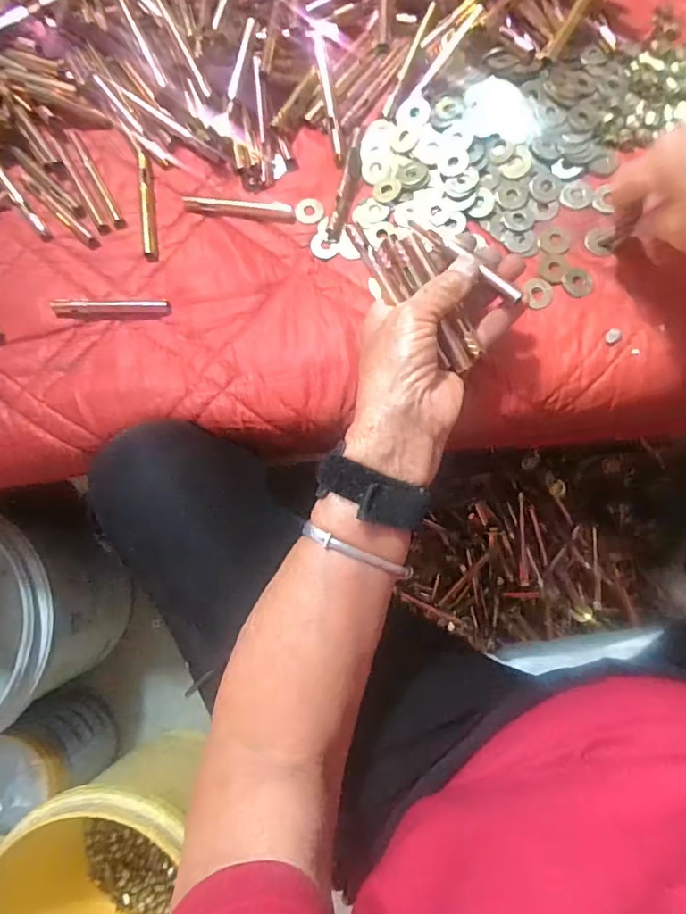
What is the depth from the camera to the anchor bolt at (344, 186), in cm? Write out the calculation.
Edge pixels: (361, 130), (335, 242)
Real span across the view ≈ 8.7 cm
Span in the image = sqrt((361 - 335)^2 + (242 - 130)^2) = 115 px
Focal length ≈ 530 px
Distance = focal length * real span / span in the image = 530 * 8.7 / 115 = 40.1 cm
